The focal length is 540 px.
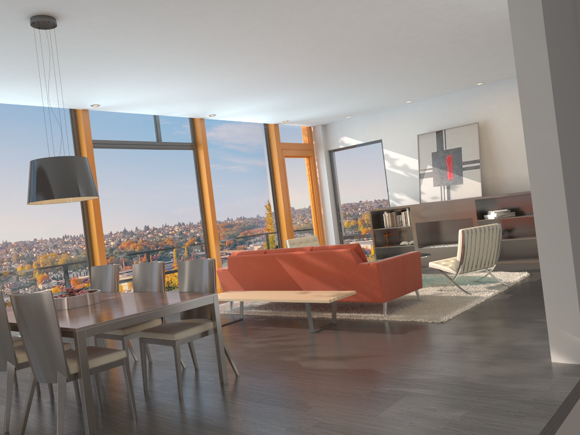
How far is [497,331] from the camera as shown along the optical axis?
188 inches

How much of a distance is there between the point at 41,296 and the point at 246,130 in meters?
7.69

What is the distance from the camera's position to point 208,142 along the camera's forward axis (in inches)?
389

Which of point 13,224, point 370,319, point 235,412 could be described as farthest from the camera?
point 13,224

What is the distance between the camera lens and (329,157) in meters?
12.0

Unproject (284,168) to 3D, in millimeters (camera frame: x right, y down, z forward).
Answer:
(-119, -1024, 11124)

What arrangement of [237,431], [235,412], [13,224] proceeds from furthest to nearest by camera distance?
[13,224] → [235,412] → [237,431]

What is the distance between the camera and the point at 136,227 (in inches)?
338

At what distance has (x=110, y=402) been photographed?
410cm

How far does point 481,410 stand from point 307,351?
2034 millimetres

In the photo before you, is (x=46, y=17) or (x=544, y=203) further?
(x=46, y=17)

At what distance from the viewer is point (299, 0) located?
478cm

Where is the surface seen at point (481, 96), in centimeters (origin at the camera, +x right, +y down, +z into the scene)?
(346, -219, 961)

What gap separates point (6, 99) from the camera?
687cm

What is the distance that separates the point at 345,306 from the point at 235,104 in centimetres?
395

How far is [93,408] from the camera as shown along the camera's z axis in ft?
11.1

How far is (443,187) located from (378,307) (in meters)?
4.26

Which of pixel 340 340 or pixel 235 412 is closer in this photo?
pixel 235 412

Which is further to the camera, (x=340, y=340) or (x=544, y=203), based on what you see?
(x=340, y=340)

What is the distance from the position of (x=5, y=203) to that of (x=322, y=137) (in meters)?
6.72

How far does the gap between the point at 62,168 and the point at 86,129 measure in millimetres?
3825

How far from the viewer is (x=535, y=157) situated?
373cm

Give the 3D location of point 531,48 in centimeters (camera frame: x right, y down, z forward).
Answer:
(168, -117, 368)
